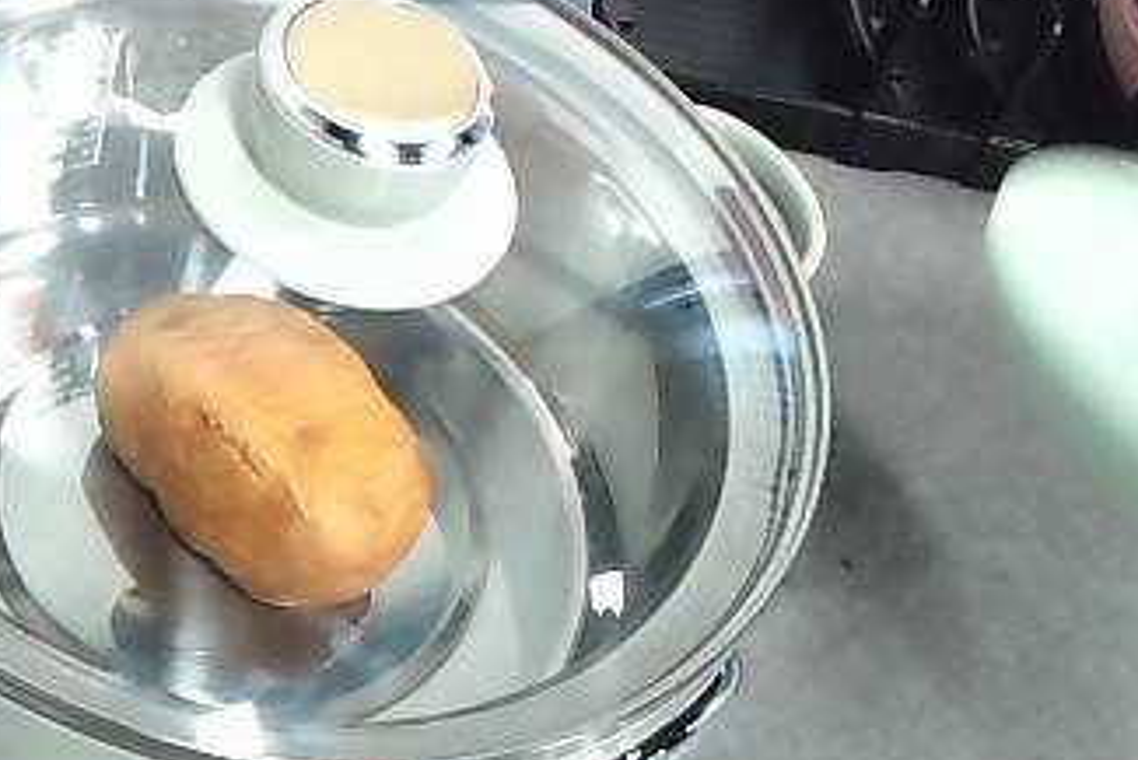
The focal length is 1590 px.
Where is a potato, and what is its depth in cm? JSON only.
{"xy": [260, 429], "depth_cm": 36.9}
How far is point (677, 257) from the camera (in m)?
0.408
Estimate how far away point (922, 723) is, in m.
0.506
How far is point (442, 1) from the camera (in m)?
0.417
